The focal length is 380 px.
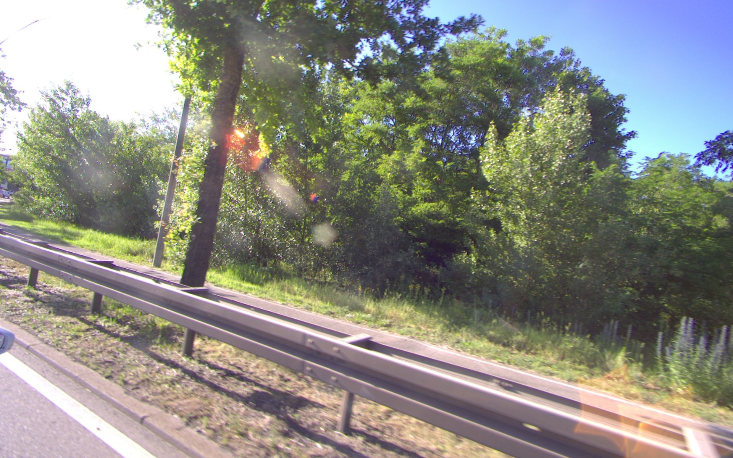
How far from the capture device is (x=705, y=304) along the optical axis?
30.6 feet

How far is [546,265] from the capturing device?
1085cm

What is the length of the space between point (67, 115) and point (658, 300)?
27222 millimetres

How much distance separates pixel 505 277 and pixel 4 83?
14839 millimetres

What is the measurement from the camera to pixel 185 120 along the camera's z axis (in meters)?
10.6

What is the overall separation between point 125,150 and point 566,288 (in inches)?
899

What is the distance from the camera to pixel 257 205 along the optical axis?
45.6 feet

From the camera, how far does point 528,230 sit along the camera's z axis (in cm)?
1065

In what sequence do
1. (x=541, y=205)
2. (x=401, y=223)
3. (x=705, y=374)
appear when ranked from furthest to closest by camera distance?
1. (x=401, y=223)
2. (x=541, y=205)
3. (x=705, y=374)

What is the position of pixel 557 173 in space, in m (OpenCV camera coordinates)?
(4.58, -1.54, 9.10)

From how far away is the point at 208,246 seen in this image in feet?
16.6

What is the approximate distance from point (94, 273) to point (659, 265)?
1127 centimetres

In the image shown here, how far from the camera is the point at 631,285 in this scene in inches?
426

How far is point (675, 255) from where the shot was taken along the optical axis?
869 cm

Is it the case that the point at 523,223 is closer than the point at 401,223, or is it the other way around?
the point at 523,223

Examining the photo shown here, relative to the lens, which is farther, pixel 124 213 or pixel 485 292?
pixel 124 213

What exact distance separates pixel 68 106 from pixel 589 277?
25406mm

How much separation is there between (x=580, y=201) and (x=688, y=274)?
3432mm

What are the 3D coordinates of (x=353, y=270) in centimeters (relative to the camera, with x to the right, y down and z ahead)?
(-41, 84, 1068)

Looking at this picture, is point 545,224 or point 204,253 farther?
point 545,224

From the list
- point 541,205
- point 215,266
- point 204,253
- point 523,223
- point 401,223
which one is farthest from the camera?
point 401,223

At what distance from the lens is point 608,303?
880 centimetres

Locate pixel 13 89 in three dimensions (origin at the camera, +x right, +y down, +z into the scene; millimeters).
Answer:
(-11582, -4690, 12288)
